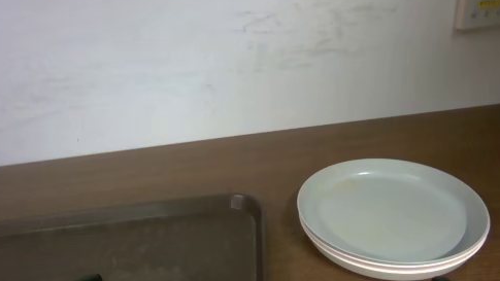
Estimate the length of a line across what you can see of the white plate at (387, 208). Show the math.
True size ≈ 18.3 cm
Edges: (299, 212), (487, 212)
Apparent size = 487 - 299 = 188 px
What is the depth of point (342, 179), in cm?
42.2
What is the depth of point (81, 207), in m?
0.478
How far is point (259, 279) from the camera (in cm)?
31.5
